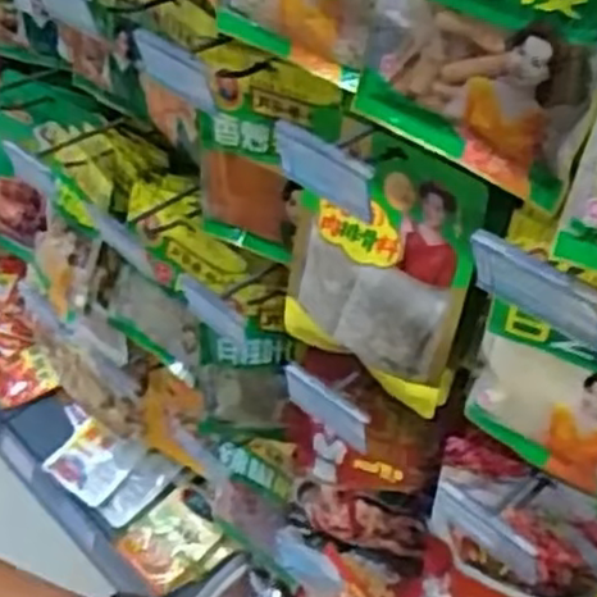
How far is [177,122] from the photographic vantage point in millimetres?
949

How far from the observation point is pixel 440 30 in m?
0.504

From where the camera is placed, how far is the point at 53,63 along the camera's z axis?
1052mm

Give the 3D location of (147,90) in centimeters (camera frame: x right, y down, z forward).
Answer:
(-16.1, -22.3, 94.8)

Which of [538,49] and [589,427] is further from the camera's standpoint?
[589,427]

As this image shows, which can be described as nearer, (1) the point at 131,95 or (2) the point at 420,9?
(2) the point at 420,9

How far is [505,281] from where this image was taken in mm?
492

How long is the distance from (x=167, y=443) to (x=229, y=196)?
58.1cm

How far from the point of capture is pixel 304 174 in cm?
58.1

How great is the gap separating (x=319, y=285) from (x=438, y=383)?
119 mm

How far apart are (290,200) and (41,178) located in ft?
1.028

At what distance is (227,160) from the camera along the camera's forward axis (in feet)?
2.659

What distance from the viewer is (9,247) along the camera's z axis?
3.925 ft

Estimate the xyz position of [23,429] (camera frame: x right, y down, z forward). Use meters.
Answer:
(-0.432, 0.202, 1.486)

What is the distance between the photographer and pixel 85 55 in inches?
40.27

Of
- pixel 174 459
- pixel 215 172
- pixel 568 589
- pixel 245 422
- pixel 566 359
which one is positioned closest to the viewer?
pixel 566 359

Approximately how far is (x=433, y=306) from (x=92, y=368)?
2.292 feet

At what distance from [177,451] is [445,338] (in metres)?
0.733

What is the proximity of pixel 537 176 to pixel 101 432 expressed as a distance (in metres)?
1.047

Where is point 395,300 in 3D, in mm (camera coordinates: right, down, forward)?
(73, 1, 669)

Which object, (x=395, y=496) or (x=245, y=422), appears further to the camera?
(x=245, y=422)

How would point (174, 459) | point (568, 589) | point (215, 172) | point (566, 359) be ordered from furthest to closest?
point (174, 459)
point (215, 172)
point (568, 589)
point (566, 359)

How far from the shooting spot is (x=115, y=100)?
0.993 meters
